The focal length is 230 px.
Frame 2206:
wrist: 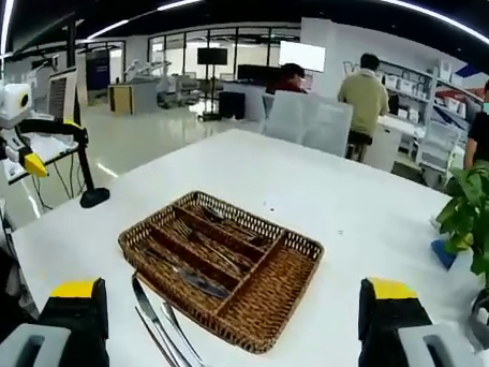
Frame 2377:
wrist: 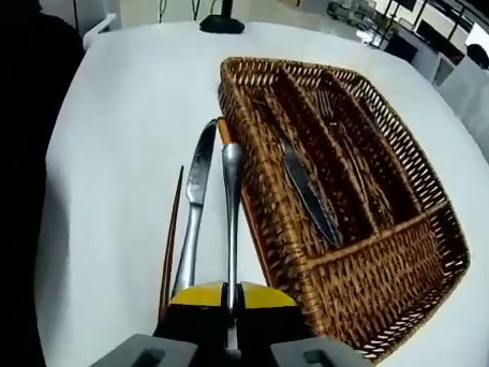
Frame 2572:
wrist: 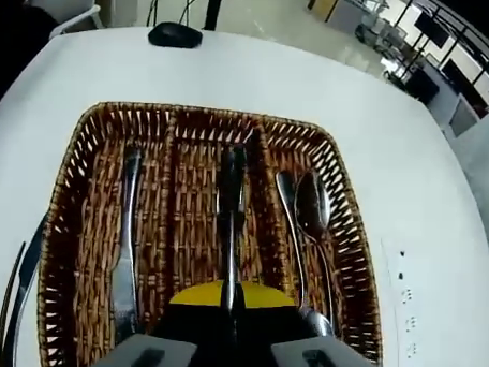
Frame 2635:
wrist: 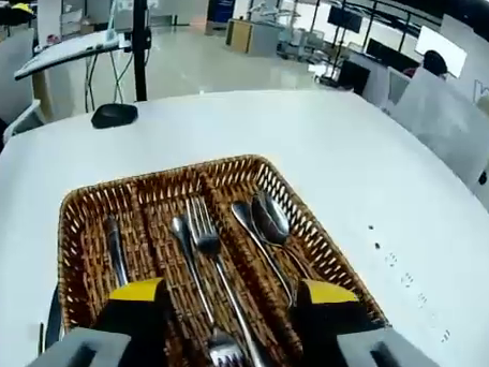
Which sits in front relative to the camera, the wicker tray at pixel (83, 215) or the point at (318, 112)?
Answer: Closer: the wicker tray at pixel (83, 215)
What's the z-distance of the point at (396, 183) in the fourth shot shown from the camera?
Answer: I'd say 40 centimetres.
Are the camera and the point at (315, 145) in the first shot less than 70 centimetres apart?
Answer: No.
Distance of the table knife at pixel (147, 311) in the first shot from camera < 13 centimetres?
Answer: No.
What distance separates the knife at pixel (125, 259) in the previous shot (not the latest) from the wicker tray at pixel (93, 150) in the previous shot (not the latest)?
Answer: They're about 11 centimetres apart.
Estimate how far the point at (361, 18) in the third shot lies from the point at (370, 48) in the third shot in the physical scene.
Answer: My estimate is 82 centimetres.
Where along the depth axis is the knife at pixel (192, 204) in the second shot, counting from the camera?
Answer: 21 centimetres from the camera.
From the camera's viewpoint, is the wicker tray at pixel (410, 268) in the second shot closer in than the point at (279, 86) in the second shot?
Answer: Yes.
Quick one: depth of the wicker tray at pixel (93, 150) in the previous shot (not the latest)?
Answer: That's 19 centimetres.
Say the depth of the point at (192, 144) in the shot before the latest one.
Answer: 23 centimetres.
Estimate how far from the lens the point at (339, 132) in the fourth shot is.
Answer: About 51 centimetres from the camera.
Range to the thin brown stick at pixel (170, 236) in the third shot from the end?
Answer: 19 centimetres.
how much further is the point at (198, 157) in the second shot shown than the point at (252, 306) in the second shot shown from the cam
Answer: I'd say 15 centimetres.
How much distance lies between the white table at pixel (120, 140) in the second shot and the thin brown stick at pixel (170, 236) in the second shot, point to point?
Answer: About 13 centimetres apart.
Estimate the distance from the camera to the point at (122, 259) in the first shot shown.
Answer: Approximately 41 centimetres.
